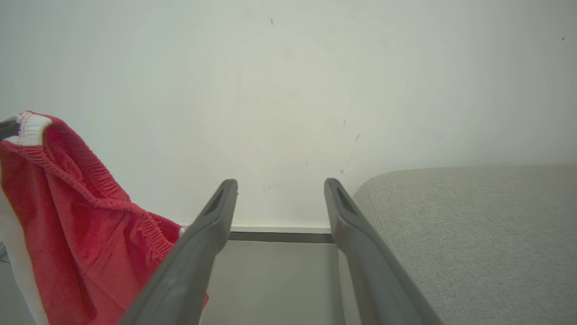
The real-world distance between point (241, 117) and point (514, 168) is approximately 53.1cm.
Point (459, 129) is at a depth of 45.9cm.
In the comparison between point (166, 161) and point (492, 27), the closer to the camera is point (492, 27).
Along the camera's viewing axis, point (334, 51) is 41.7cm out.
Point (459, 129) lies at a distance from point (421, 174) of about 19.8cm.
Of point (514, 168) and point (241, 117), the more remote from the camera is point (241, 117).
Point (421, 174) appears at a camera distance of 36.6cm.
